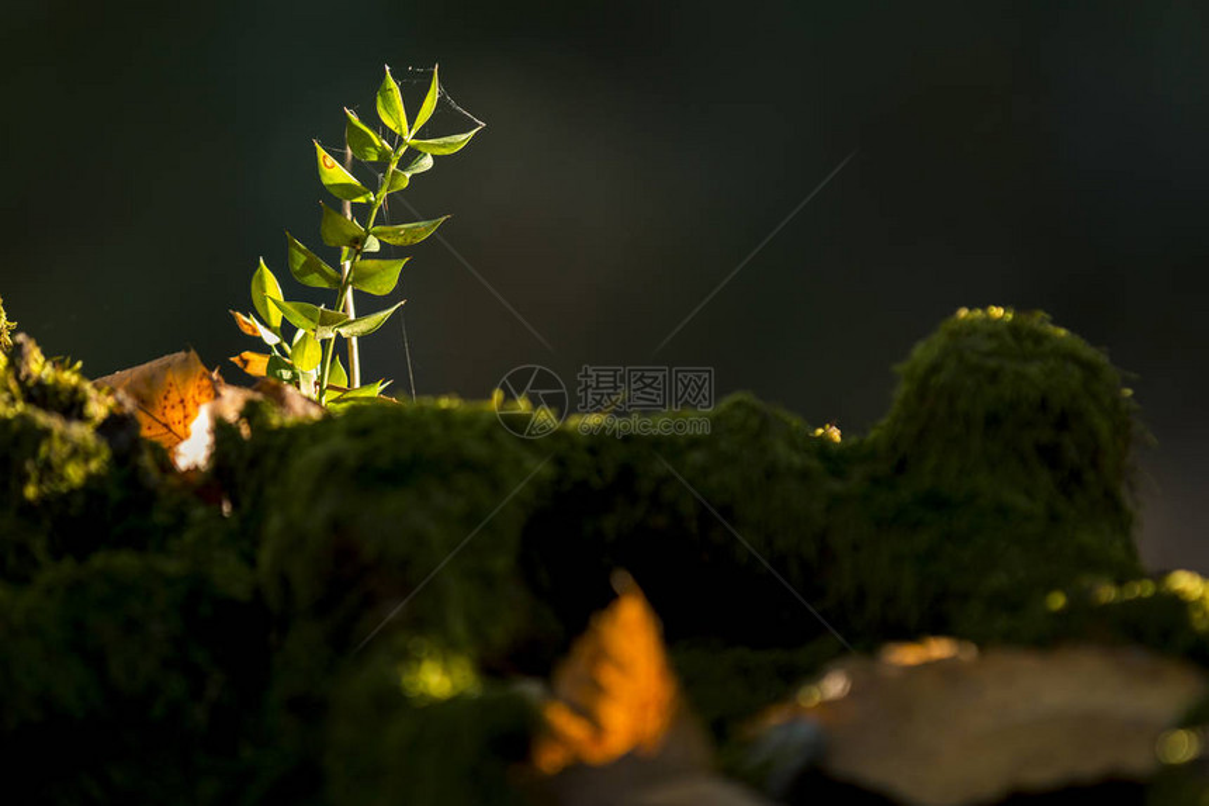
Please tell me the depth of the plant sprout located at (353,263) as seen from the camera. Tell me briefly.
It's roughly 50.4 cm from the lens.
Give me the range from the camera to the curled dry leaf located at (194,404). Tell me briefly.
46.6 cm, roughly.
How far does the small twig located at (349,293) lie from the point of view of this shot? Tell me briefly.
Roughly 51.5 cm.
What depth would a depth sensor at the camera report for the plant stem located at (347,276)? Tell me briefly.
About 50.7 cm from the camera.
